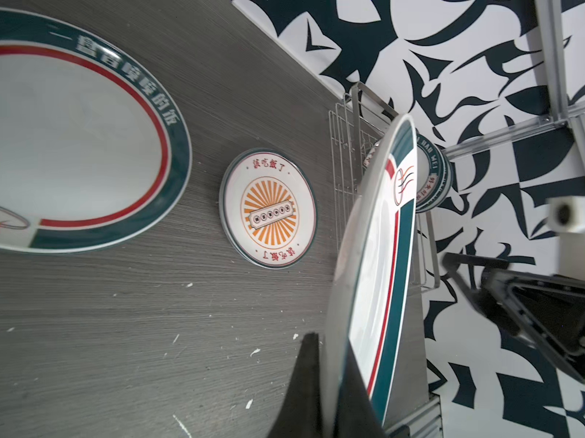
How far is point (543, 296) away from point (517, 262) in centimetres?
60.9

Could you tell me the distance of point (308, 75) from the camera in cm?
54.5

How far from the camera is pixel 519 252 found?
613 millimetres

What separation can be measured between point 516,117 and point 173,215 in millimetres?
903

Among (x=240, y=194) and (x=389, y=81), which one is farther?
(x=389, y=81)

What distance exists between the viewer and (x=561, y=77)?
0.46m

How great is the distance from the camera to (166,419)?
30.2 cm

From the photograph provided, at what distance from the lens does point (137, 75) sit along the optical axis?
288 mm

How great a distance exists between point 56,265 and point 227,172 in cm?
19.1

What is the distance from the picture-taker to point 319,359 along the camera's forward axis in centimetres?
8.2

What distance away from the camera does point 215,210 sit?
36.8 cm

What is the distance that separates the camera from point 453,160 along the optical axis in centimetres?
80.8

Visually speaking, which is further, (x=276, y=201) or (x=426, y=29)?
(x=426, y=29)

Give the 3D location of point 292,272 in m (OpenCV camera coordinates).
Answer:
(0.004, 0.087, 0.437)

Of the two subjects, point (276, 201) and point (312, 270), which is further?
point (312, 270)

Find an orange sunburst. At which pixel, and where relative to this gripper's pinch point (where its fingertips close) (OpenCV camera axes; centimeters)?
[269,208], offset (-4.6, -6.4, 30.7)

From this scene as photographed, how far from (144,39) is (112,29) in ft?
0.11

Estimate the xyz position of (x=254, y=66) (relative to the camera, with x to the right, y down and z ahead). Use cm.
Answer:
(-6.6, -26.1, 45.0)
